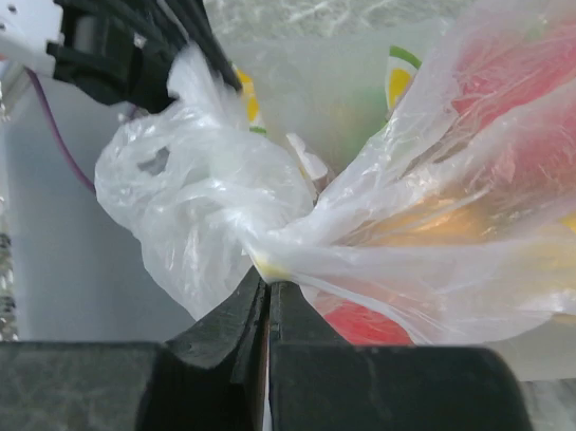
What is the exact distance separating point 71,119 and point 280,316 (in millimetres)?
697

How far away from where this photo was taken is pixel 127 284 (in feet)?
1.70

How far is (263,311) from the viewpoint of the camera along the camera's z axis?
101 mm

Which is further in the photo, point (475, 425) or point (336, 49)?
point (336, 49)

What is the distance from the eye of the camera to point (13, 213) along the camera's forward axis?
757 mm

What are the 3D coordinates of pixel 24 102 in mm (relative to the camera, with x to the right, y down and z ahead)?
(-510, -218, 797)

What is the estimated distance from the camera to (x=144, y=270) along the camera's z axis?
19.70 inches

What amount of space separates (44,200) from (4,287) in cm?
18.7

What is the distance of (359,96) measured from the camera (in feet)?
1.19

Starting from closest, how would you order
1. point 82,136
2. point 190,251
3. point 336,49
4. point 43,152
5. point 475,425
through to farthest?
point 475,425, point 190,251, point 336,49, point 82,136, point 43,152

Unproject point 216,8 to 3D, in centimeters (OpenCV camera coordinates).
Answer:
(-8.6, -24.7, 49.6)

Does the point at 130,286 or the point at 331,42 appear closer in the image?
the point at 331,42

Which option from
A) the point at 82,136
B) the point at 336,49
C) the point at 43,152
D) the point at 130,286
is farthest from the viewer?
the point at 43,152

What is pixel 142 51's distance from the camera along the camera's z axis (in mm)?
444

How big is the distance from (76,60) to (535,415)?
460 mm

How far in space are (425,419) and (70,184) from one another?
710mm

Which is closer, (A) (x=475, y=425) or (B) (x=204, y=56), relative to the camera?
(A) (x=475, y=425)

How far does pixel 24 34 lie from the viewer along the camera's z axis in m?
0.35

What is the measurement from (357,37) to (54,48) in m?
0.27

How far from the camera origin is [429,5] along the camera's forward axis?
0.34 metres

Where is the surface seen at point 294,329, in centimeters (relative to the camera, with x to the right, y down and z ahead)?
(0.1, 2.3, 8.5)

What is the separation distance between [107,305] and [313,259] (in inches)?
19.27

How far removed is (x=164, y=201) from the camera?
15.2cm
